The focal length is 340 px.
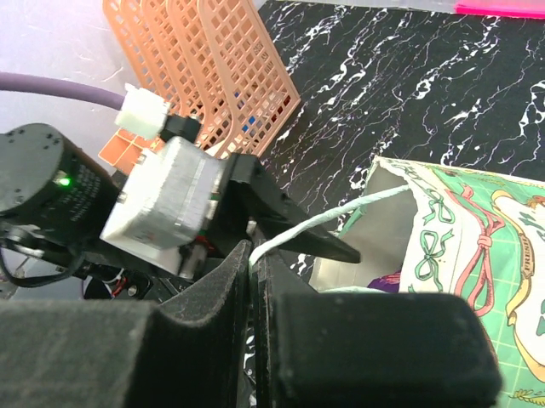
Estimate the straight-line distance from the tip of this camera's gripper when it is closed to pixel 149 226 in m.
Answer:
0.050

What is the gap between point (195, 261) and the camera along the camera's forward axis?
0.197m

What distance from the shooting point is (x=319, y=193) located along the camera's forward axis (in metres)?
0.544

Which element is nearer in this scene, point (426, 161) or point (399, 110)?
point (426, 161)

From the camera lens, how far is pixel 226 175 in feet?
0.657

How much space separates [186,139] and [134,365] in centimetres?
13.4

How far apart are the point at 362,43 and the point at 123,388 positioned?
75.3 cm

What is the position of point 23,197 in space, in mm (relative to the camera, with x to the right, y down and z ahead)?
(-127, -5, 168)

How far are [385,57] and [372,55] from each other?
0.028 metres

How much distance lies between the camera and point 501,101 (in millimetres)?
483

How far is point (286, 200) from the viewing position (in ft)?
0.757

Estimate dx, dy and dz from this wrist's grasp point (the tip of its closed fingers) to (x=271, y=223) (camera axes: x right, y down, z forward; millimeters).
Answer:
(7, -6, 81)

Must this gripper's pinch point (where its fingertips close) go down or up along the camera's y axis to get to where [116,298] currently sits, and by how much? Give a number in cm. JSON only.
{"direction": "down", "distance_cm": 15.4}

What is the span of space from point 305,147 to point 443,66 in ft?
0.873

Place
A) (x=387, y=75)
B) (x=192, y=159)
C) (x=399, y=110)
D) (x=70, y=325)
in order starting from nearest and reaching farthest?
1. (x=70, y=325)
2. (x=192, y=159)
3. (x=399, y=110)
4. (x=387, y=75)

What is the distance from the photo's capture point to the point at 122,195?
158mm

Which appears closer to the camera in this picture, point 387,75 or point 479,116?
point 479,116

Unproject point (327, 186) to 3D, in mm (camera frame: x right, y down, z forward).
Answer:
(88, -33, 543)

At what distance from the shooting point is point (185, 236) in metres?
0.162

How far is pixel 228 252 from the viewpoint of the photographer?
0.395 ft

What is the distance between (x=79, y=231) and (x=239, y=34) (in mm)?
423

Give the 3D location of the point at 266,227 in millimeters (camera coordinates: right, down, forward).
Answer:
(-5, 14, 236)

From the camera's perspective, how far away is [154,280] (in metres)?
0.609

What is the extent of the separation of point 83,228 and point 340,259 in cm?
18.0

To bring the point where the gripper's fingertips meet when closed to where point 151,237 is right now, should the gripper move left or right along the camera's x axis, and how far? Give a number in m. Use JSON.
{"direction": "left", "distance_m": 0.052}

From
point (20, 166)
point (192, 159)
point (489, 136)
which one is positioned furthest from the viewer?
point (489, 136)

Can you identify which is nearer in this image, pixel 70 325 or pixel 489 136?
pixel 70 325
